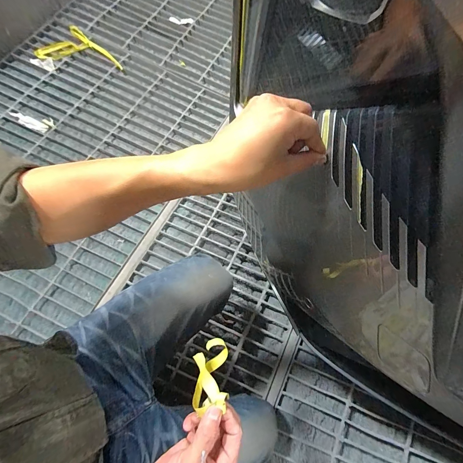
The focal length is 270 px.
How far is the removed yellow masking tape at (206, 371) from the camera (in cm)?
35.3
